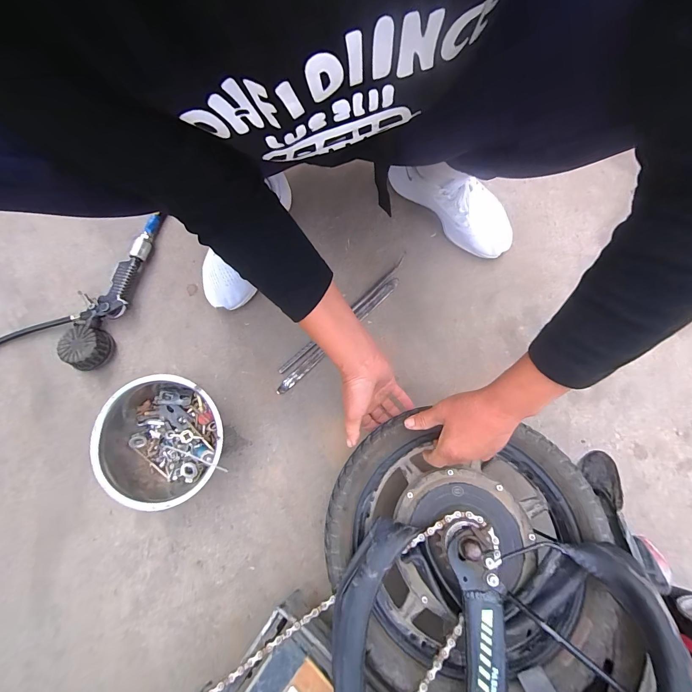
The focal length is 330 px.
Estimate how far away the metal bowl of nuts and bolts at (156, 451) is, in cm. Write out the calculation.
Edge pixels: (154, 374), (154, 512)
Physical span ≈ 21.3 cm
Apparent span = 512 - 374 = 138 px
Distance from the camera = focal length · physical span / apparent span = 330 · 21.3 / 138 = 50.9 cm
